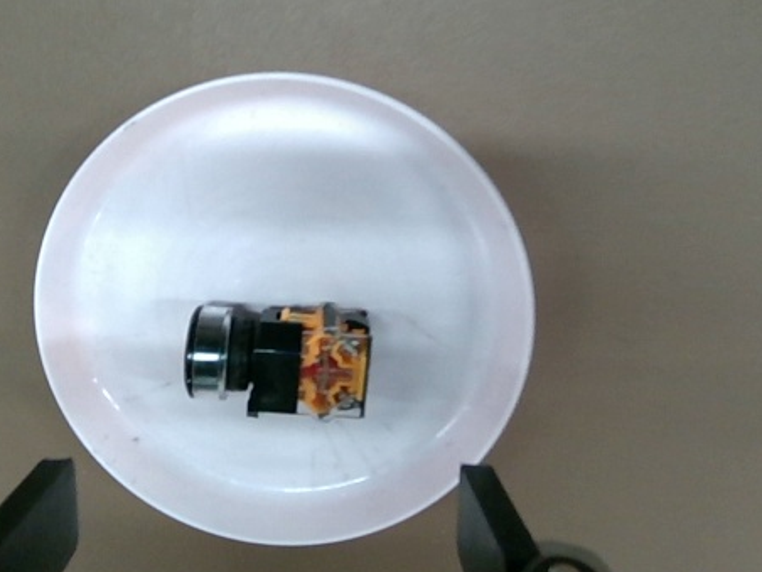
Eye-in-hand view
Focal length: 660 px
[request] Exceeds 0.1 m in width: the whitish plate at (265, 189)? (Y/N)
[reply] Y.
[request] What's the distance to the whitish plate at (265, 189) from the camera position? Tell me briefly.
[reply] Around 0.248 m.
